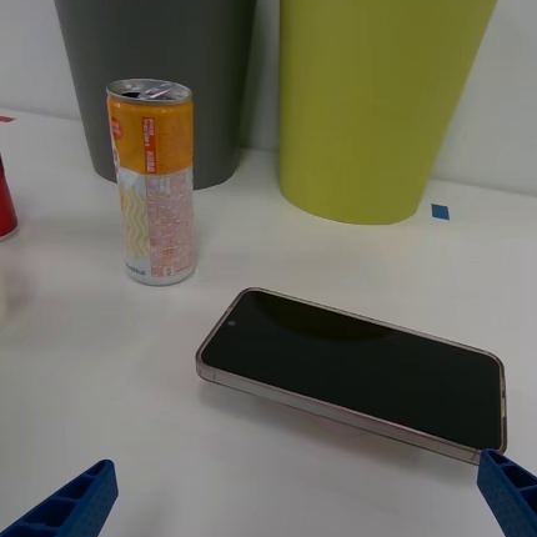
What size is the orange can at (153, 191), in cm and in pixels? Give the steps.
True span: about 13.8 cm
Edge pixels: (148, 81), (158, 285)
Span in the image = sqrt((158 - 148)^2 + (285 - 81)^2) = 204 px
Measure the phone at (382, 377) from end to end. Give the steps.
True span: about 16.2 cm
Edge pixels: (216, 326), (506, 416)
Span in the image = sqrt((506 - 216)^2 + (416 - 326)^2) = 304 px
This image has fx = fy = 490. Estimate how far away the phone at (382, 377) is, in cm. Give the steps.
Distance from the camera = focal length * true span / span in the image = 490 * 16.2 / 304 = 26.1 cm
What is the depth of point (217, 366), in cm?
25.3
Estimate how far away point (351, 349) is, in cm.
27.8
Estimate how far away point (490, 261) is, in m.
0.467
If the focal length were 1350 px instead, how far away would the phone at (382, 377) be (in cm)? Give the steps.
Distance from the camera = focal length * true span / span in the image = 1350 * 16.2 / 304 = 71.9 cm
